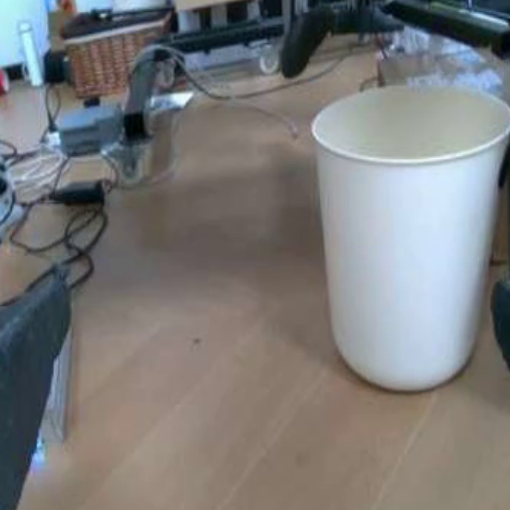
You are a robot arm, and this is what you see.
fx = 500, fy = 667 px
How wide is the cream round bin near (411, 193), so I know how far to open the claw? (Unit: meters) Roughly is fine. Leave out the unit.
0.19
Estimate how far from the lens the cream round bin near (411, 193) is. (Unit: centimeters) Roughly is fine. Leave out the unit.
51
